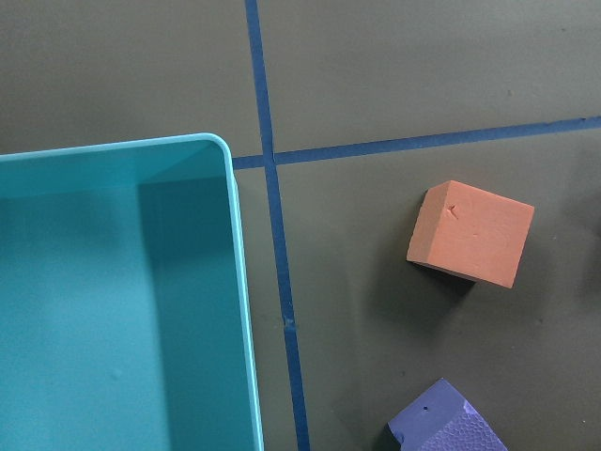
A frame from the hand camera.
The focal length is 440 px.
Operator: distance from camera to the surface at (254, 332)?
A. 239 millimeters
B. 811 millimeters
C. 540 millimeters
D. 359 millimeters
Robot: D.
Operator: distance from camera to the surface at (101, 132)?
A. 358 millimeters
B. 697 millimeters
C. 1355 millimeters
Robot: A.
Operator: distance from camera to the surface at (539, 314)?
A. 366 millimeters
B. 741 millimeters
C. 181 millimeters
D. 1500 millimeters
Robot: A.
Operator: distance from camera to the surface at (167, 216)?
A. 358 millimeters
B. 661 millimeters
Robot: A.
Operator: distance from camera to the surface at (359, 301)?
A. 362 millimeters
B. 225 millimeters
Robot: A.
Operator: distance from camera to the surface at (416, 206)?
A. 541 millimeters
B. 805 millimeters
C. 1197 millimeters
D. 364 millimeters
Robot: D.
